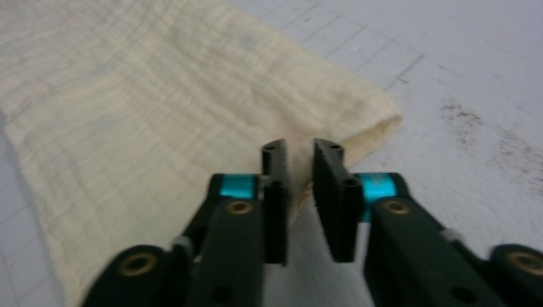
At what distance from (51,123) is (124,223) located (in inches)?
3.39

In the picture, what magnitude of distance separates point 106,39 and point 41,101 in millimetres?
61

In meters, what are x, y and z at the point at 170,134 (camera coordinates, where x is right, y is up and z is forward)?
(-0.051, 0.010, 0.143)

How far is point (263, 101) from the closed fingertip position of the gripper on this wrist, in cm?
4.1

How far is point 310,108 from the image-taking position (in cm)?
12.0

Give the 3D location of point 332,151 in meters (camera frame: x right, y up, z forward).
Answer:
(0.020, 0.001, 0.088)

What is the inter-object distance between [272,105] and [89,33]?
0.165 m

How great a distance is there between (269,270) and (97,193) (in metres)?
0.088

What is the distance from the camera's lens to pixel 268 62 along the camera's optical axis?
0.493 feet

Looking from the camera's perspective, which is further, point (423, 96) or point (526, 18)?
point (526, 18)

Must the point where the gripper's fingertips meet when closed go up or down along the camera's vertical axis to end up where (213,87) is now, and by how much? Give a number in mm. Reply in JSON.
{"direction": "up", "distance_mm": 45}

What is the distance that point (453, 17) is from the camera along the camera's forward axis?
168mm

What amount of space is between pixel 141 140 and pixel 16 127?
81 millimetres

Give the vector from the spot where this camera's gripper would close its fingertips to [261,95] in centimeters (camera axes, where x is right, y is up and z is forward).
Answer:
(-1.3, 3.7, 2.2)

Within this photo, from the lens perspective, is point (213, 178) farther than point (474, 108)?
No

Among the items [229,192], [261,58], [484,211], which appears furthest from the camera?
[261,58]

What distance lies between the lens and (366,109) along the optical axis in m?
0.110

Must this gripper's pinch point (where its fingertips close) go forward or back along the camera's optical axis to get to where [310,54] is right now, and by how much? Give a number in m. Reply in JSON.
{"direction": "forward", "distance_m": 0.043}

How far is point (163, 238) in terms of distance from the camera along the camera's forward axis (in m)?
0.107

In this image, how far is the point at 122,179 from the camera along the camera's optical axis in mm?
132

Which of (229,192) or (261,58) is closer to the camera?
(229,192)

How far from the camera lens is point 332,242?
8.0 centimetres

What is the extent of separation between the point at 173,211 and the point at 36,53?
17.4cm

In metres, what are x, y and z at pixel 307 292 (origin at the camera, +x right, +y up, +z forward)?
(0.013, -0.049, 0.099)

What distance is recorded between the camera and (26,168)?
0.142 m

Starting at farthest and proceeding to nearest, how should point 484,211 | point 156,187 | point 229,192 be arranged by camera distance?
point 156,187 → point 484,211 → point 229,192

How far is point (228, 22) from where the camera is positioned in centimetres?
17.7
